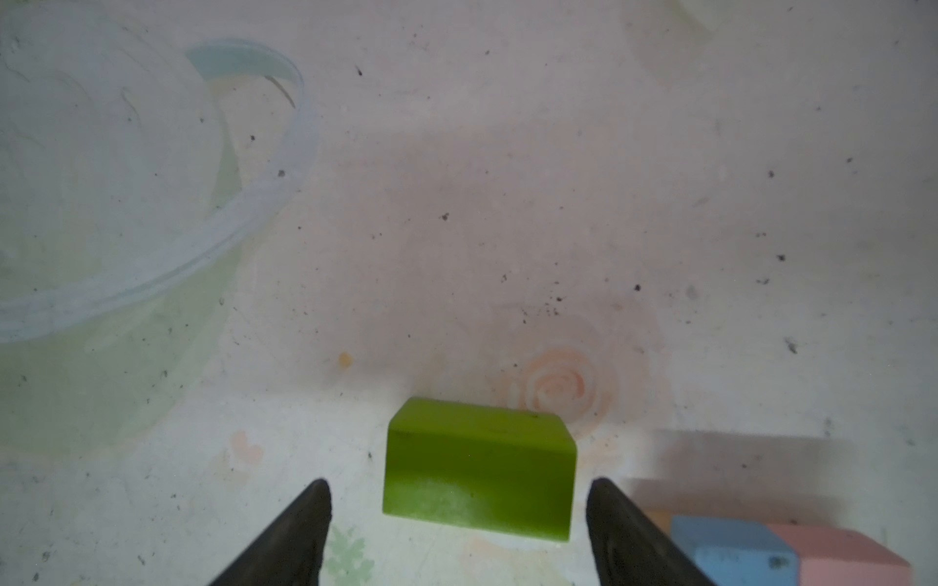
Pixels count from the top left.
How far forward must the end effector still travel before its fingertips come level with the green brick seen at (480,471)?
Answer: I'd say 10 millimeters.
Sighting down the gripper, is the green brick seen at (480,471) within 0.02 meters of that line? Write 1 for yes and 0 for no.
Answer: 1
